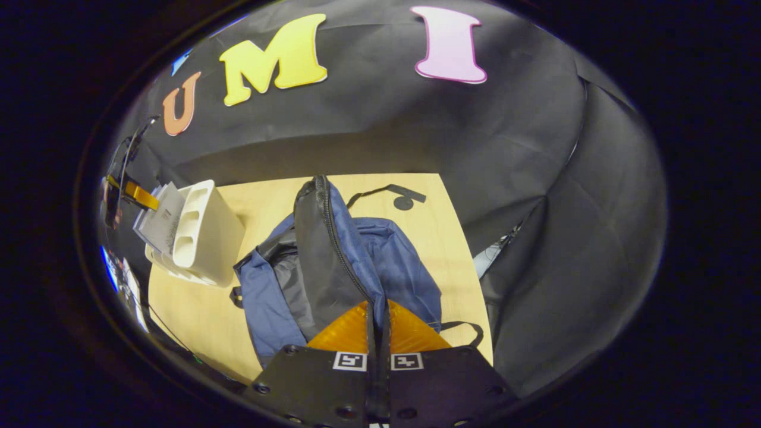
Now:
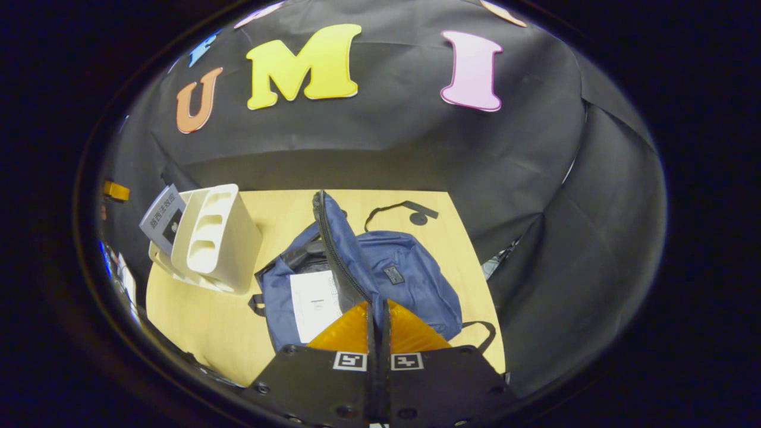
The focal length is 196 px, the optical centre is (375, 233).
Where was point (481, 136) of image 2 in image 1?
[470, 112]
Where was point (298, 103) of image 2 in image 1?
[271, 95]
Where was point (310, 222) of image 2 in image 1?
[289, 212]
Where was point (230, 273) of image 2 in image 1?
[210, 266]
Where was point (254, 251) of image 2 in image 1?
[236, 243]
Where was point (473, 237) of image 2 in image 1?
[467, 222]
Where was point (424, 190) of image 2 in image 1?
[412, 172]
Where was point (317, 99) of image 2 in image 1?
[288, 88]
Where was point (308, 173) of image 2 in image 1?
[288, 162]
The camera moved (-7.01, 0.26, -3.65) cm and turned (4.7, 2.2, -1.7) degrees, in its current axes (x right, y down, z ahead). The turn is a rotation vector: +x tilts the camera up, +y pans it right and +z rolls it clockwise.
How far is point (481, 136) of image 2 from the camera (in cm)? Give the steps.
Same point in image 1: (470, 112)
Lens distortion: too large to triangulate
Depth by eye ~ 42.8 cm
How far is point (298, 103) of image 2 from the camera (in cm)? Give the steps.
Same point in image 1: (271, 95)
Lens distortion: too large to triangulate
Depth by eye ~ 40.4 cm
